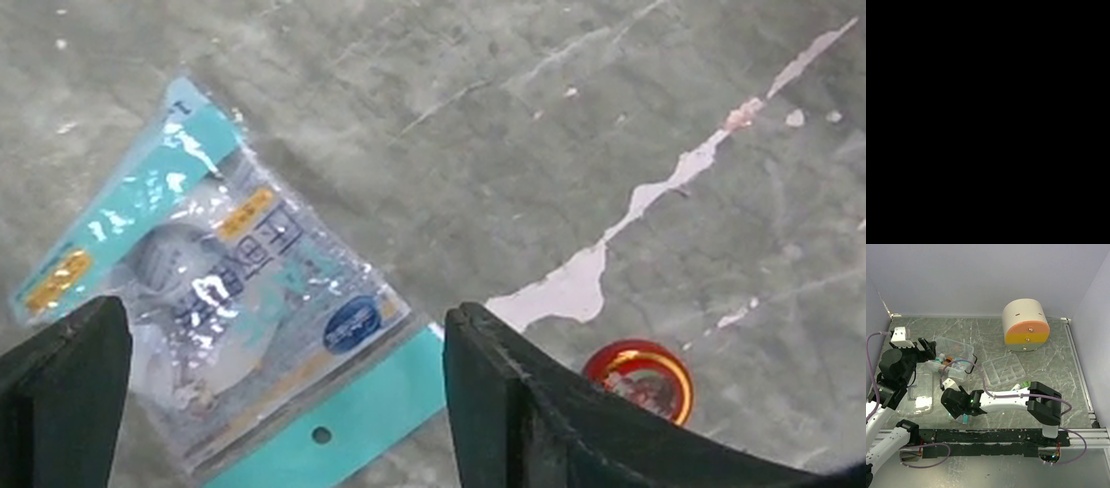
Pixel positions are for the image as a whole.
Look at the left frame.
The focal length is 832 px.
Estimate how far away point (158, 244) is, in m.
0.200
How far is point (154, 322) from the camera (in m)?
0.207
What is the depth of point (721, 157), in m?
0.193
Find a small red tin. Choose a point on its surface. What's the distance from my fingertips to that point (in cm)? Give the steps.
Where the fingertips would meet: pixel (299, 312), depth: about 14.9 cm
Small red tin: pixel (639, 378), depth: about 19.5 cm
Ahead = object depth - fingertip depth = 19.5 - 14.9 = 4.6 cm
Right of the fingertips: about 7.9 cm
Down from the fingertips: about 2.1 cm
Distance = sqrt(ahead^2 + right^2 + down^2) = sqrt(4.6^2 + 7.9^2 + 2.1^2) = 9.4 cm
